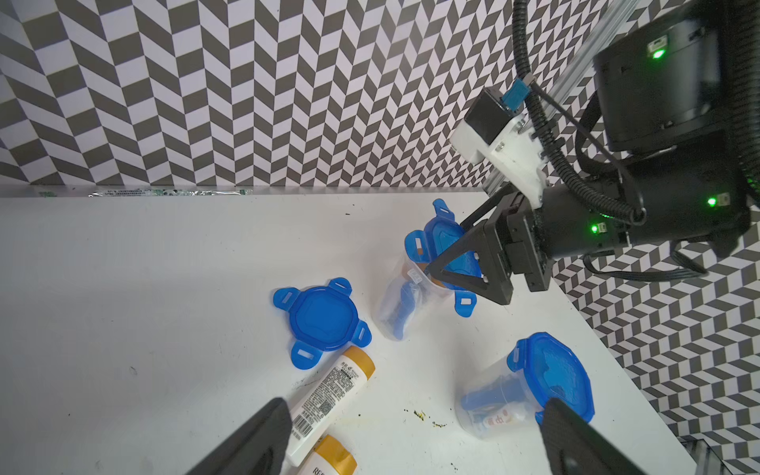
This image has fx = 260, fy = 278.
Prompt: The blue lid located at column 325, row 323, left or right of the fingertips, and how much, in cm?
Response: Left 9.9 cm.

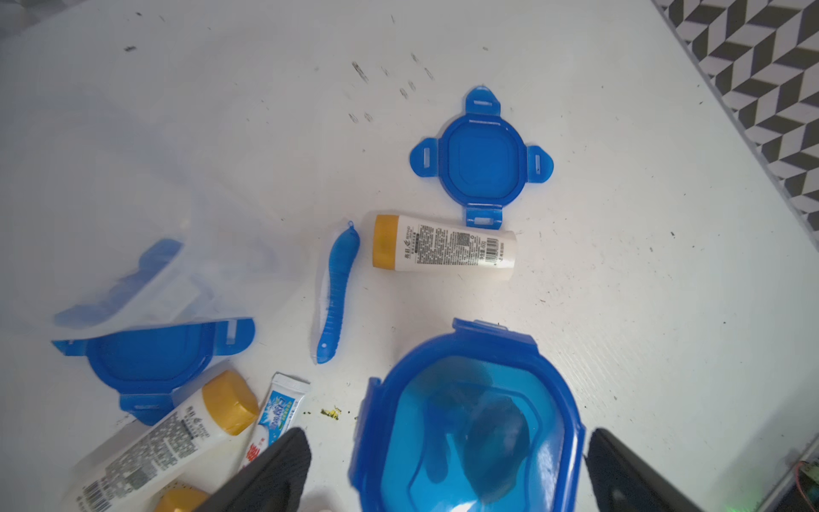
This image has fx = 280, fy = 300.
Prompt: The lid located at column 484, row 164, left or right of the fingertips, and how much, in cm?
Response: Right 4.6 cm.

